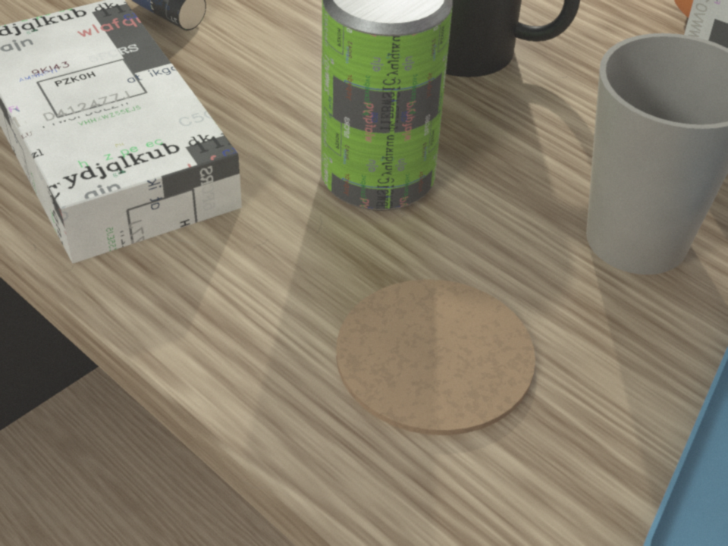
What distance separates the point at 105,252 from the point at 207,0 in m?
0.257

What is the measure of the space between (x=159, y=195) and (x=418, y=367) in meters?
0.167

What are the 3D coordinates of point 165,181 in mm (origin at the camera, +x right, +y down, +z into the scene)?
(-104, -48, 586)

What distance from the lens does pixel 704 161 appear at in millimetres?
534

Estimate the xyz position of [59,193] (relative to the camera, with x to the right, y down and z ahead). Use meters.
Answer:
(-0.155, -0.040, 0.570)

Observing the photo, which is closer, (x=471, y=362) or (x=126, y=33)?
(x=471, y=362)

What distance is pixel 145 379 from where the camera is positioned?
540 millimetres

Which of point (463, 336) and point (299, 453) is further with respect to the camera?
point (463, 336)

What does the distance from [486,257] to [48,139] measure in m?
0.244

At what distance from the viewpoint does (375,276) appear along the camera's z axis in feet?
1.942

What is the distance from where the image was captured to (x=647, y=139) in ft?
1.734

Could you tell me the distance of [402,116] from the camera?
57.9 centimetres

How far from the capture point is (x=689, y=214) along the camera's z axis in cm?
56.5

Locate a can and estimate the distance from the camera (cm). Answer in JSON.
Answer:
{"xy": [382, 98], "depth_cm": 57.0}

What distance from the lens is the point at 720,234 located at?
2.046ft

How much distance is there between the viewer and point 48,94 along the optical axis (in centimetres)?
63.0

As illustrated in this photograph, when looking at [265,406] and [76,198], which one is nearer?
[265,406]

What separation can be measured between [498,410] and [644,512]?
0.080 meters
